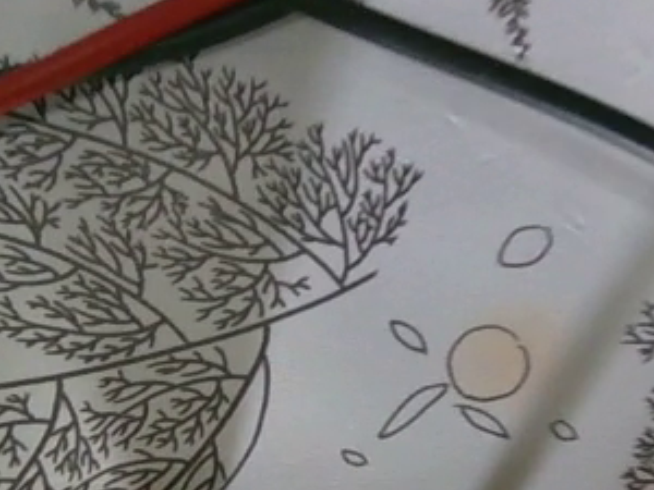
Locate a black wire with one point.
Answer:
(622, 136)

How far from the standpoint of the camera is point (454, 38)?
91 millimetres

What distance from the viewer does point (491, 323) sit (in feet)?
0.307

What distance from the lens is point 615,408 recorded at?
93 millimetres

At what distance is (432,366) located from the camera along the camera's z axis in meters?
0.095

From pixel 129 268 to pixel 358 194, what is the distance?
2.6 cm

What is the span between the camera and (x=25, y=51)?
9.5 centimetres

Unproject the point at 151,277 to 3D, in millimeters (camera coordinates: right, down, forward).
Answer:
(-19, 4, 96)

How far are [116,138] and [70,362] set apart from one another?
0.99 inches

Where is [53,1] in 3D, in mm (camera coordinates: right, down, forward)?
(-28, -26, 95)

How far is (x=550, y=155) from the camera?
0.092 meters

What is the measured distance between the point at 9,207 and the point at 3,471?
0.029m

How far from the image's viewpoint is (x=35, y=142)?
3.78 inches

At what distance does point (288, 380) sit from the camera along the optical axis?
9.6cm
